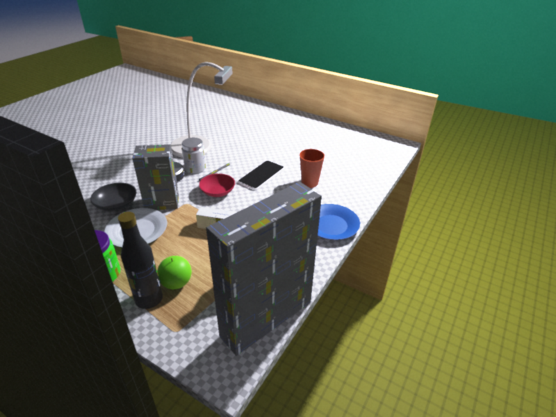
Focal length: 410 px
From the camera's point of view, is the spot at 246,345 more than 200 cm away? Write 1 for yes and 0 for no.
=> 0
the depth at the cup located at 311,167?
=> 118.0 cm
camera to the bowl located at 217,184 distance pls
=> 123.1 cm
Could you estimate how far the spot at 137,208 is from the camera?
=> 114.2 cm
